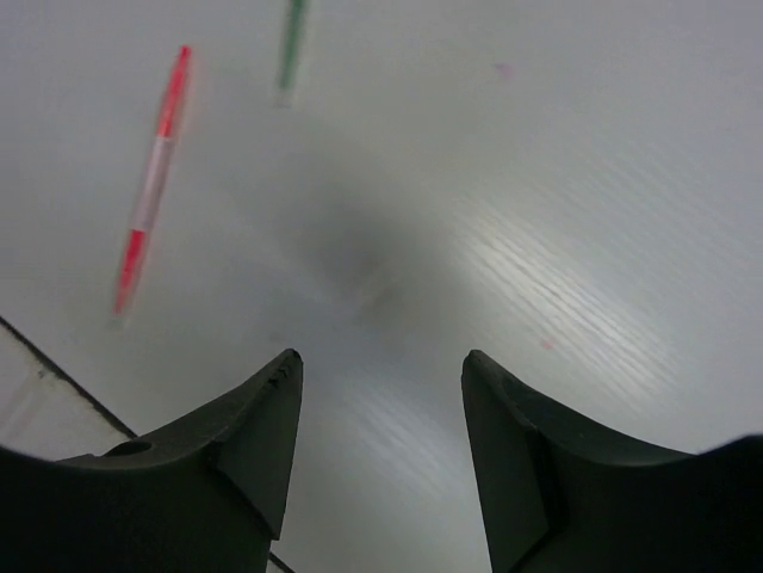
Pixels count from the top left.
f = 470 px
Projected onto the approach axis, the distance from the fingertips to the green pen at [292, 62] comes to 15cm.
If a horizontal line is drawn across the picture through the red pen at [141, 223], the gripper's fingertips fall below it.
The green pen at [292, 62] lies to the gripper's left.
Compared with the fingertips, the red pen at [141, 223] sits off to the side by 12cm left.
